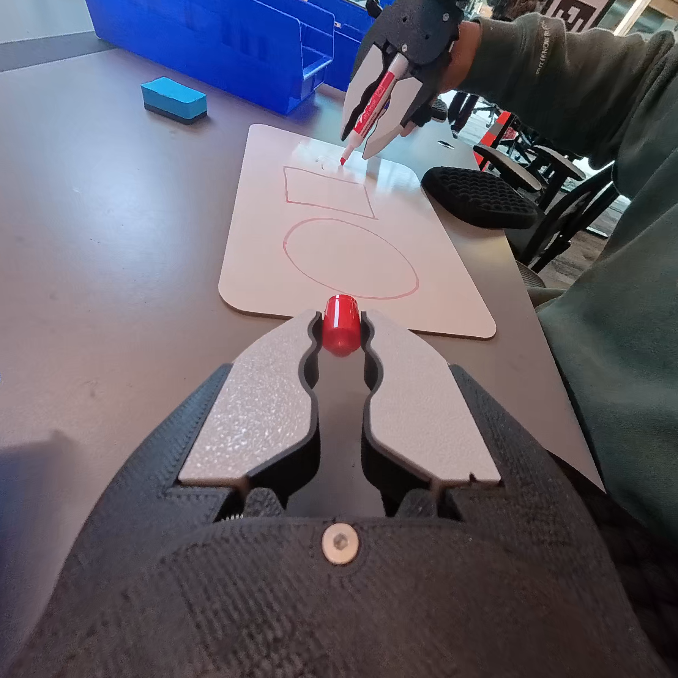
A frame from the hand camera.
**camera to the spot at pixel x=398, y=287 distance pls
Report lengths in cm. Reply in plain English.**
The depth of the spot at pixel x=398, y=287 is 26.3 centimeters.

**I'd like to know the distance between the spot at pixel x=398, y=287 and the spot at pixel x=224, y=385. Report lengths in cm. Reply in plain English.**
The segment joining the spot at pixel x=398, y=287 and the spot at pixel x=224, y=385 has a length of 20.3 centimeters.

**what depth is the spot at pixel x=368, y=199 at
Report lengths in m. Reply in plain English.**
In camera coordinates, the spot at pixel x=368, y=199 has a depth of 0.346 meters.

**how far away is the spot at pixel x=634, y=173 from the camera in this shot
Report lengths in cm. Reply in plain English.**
Relative to the camera, the spot at pixel x=634, y=173 sits at a depth of 34.5 centimeters.

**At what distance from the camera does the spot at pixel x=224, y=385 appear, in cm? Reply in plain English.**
In this image, the depth of the spot at pixel x=224, y=385 is roughly 8.7 centimeters.

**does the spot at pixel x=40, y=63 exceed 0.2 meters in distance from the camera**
yes

